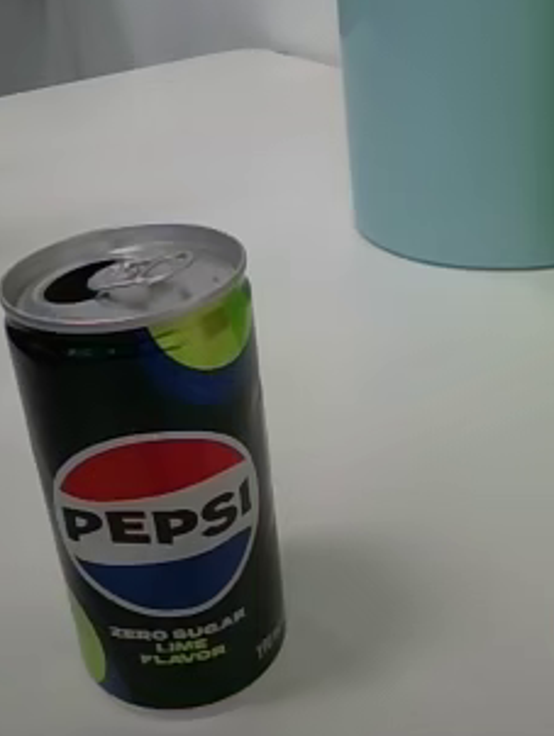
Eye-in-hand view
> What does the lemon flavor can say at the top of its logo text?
The can is labeled lime flavor, not lemon, and its logo reads PEPSI.
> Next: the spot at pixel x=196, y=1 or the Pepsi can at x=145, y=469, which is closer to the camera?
Of the spot at pixel x=196, y=1 and the Pepsi can at x=145, y=469, nearest the camera position is the Pepsi can at x=145, y=469.
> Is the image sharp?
No, the image is somewhat soft and slightly blurry, though the large lettering is readable.
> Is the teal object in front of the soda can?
No, the teal object is behind the can, toward the upper right.
